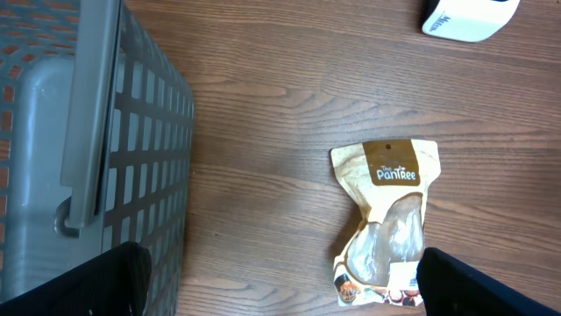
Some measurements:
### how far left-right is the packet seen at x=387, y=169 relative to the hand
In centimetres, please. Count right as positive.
13.9

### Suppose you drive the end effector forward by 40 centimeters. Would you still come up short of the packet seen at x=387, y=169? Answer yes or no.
No.

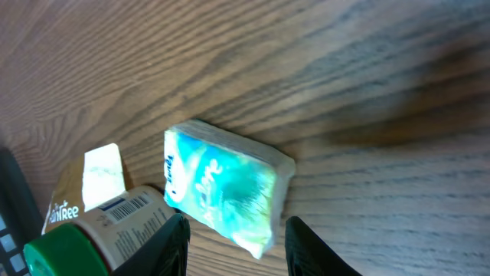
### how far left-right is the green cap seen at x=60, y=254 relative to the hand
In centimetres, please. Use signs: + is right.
-10.4

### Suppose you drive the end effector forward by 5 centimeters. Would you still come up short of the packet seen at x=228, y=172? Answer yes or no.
No.

